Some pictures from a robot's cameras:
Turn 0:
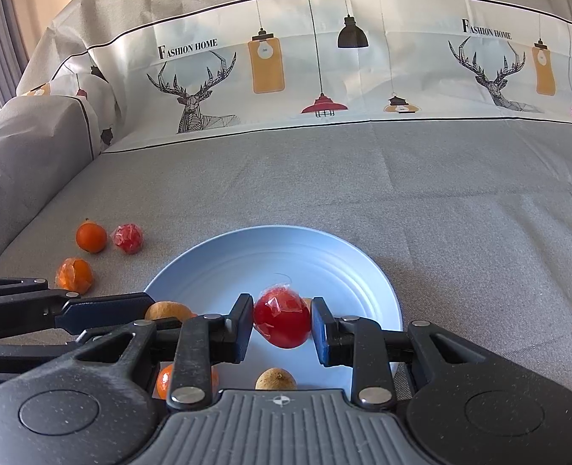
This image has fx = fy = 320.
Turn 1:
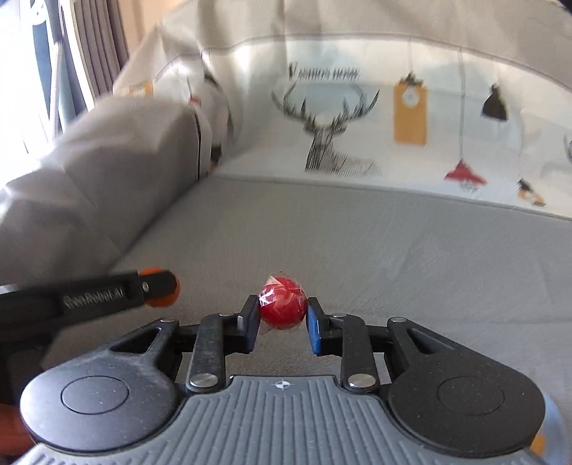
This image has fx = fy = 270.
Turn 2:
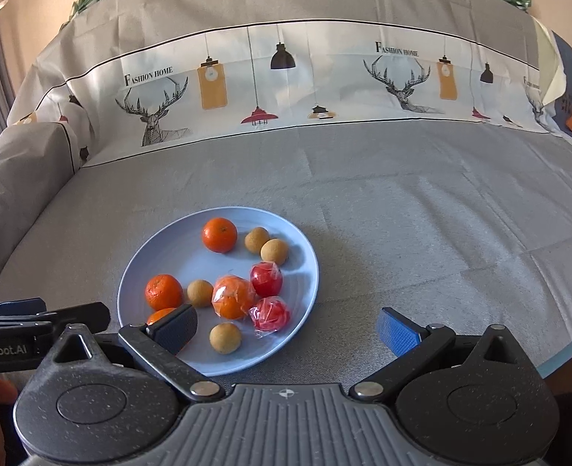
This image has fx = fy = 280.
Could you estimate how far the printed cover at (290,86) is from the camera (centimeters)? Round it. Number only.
58

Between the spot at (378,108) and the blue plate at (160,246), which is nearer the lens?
blue plate at (160,246)

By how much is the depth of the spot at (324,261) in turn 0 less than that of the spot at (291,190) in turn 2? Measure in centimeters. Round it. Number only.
12

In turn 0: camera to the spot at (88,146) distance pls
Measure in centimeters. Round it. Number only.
49

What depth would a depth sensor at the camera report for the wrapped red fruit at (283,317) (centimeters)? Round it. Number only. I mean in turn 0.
13

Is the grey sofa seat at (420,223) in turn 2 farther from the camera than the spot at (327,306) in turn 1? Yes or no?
yes

